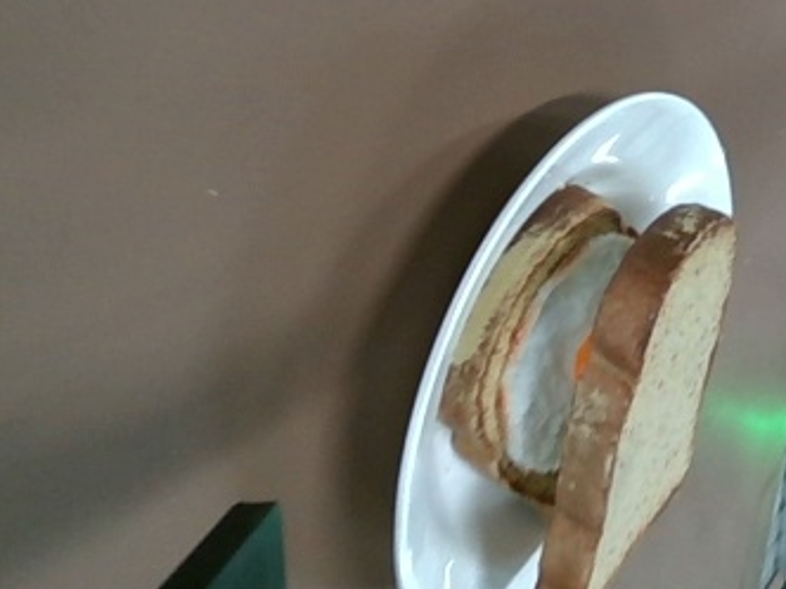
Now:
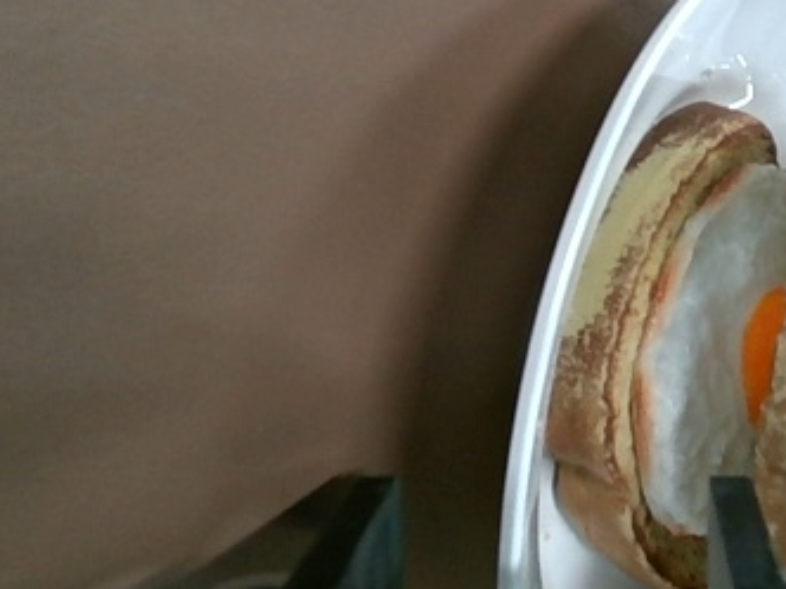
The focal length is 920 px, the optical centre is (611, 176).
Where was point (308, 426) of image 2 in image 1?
[296, 439]
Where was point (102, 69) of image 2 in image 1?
[185, 303]
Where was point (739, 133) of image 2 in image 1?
[584, 222]
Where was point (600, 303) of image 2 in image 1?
[475, 347]
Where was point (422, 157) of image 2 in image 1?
[361, 281]
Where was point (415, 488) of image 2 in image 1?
[360, 457]
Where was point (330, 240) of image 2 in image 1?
[305, 343]
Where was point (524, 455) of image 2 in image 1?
[410, 465]
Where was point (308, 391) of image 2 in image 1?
[295, 421]
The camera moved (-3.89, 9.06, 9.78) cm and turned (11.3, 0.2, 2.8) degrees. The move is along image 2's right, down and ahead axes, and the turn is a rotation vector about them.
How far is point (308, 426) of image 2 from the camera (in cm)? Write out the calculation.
In image 1: (296, 439)
Lens distortion: small
With the camera's turn undone = (296, 439) rotated by (-11.3, -0.2, -2.8) degrees = (285, 667)
Disparity in y = 667 - 426 = 241 px
Pixels from centre = 667 - 176 = 491 px
Depth = (focal length × move down - pixels from centre × move ahead) / disparity = (920 × 9.06 - 491 × 9.78) / 241 = (8335.2 - 4801.98) / 241 = 3533.22 / 241 = 14.7 cm
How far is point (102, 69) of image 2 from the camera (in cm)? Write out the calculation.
In image 1: (185, 303)
Lens distortion: small
With the camera's turn undone = (185, 303) rotated by (-11.3, -0.2, -2.8) degrees = (171, 518)
Disparity in y = 518 - 69 = 449 px
Pixels from centre = 518 - 176 = 342 px
Depth = (focal length × move down - pixels from centre × move ahead) / disparity = (920 × 9.06 - 342 × 9.78) / 449 = (8335.2 - 3344.76) / 449 = 4990.44 / 449 = 11.1 cm
